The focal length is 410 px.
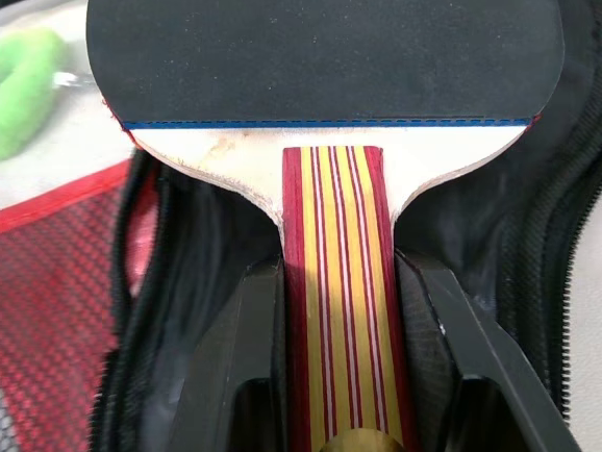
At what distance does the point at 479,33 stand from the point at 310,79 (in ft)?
0.17

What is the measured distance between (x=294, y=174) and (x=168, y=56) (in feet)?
0.17

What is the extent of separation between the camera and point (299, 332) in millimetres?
79

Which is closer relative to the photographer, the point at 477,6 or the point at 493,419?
the point at 493,419

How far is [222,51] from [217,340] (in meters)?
0.09

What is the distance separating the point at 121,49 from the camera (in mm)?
115

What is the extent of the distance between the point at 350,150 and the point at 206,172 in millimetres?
37

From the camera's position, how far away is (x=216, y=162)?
10.7cm

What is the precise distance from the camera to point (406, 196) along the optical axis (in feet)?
0.34

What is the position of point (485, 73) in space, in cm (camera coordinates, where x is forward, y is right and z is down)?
(11.6, 5.2, -4.3)

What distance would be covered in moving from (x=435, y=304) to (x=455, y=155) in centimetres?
5.4

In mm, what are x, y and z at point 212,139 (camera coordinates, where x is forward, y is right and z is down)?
(109, -23, -23)

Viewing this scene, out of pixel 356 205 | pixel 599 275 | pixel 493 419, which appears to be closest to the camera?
pixel 493 419

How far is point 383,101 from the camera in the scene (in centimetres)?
11.3

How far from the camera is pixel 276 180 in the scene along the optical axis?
0.342 ft

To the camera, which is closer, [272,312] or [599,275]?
[272,312]

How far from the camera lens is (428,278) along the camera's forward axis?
0.08 m

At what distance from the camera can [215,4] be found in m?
0.12

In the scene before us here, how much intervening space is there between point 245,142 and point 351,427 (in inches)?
2.87

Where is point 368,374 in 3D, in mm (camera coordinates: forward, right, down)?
(75, 12, 27)

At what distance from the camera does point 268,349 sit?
62mm

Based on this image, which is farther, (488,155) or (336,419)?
(488,155)

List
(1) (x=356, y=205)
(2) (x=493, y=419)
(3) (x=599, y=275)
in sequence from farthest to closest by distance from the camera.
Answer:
(3) (x=599, y=275), (1) (x=356, y=205), (2) (x=493, y=419)
